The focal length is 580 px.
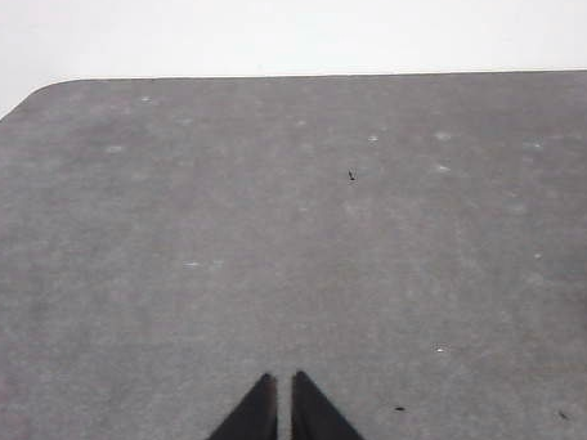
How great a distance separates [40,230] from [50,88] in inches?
13.66

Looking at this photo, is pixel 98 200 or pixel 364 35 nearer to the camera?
pixel 98 200

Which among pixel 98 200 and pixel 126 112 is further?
pixel 126 112

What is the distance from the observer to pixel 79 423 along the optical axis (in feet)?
0.862

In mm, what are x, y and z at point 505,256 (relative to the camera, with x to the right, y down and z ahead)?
(136, 24, 378)

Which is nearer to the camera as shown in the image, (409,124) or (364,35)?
(409,124)

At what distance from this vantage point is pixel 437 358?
29.7 centimetres

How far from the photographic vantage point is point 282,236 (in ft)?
1.325

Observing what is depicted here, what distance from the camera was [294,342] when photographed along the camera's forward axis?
0.309 metres

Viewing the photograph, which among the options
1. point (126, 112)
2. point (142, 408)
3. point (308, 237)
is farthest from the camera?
point (126, 112)

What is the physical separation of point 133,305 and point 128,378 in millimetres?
60

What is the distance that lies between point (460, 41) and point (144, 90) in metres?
0.374

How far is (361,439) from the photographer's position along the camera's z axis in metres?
0.091

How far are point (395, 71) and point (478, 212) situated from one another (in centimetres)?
34.0

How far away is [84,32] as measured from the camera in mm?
688

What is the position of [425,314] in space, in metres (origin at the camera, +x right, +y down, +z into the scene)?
(0.074, 0.054, 0.329)

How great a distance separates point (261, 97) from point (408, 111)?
164 mm

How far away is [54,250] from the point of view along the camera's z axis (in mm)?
392

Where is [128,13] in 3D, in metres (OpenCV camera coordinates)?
(-0.188, -0.235, 0.679)

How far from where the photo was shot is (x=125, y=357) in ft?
0.985

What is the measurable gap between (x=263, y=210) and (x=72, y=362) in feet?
0.604

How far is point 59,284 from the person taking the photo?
35.6 centimetres

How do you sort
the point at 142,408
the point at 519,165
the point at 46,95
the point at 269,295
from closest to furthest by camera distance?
the point at 142,408, the point at 269,295, the point at 519,165, the point at 46,95
